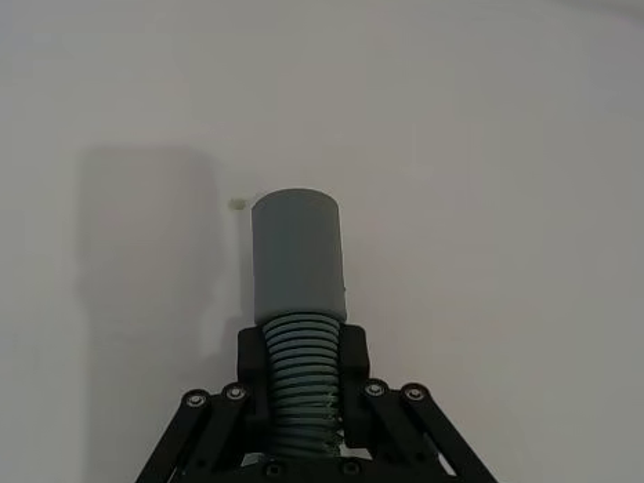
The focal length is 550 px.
Question: Compute the depth difference, the surface at x=589, y=155 minus the surface at x=494, y=405. (in mm)
Answer: approximately 60 millimetres

Question: Guess how far the surface at x=342, y=297 is from the lens. (in mm)
Answer: approximately 172 millimetres

Question: How far from the camera would you say the surface at x=336, y=316 is, in mm?
Answer: approximately 167 millimetres

Question: Camera distance of the surface at x=552, y=456, in mm?
Answer: approximately 180 millimetres

